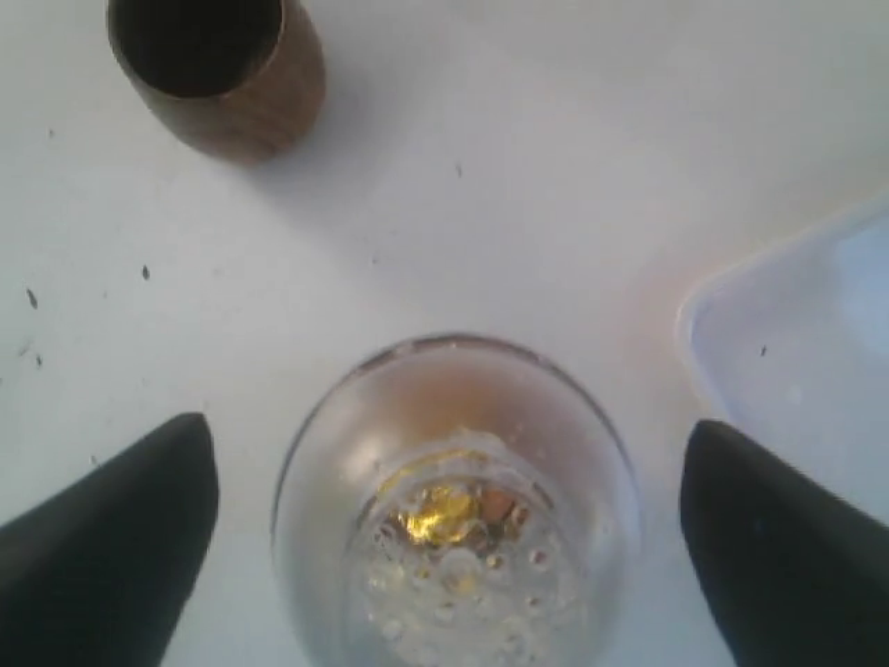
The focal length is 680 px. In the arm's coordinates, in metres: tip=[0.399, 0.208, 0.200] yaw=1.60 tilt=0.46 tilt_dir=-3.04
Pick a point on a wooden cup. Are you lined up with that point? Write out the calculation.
Wooden cup: pixel (214, 47)
Spot straight below the gripper: (452, 421)
Error right in the image ≈ -0.101 m
Error up in the image ≈ 0.154 m
Image right, in the arm's axes = (cos(yaw), sin(yaw)) = (cos(1.60), sin(1.60)) = (-0.029, 1.000)
Image up, in the arm's axes = (-sin(yaw), cos(yaw)) = (-1.000, -0.029)
Move = error right · image right + error up · image up = -0.101 · (-0.029, 1.000) + 0.154 · (-1.000, -0.029) = (-0.151, -0.105) m
Goal = tip + move = (0.399, 0.208) + (-0.151, -0.105) = (0.248, 0.103) m
Length of the move = √((-0.151)² + (-0.105)²) = 0.184 m
Lined up (within 0.02 m)? 0.184 ≥ 0.02, so no
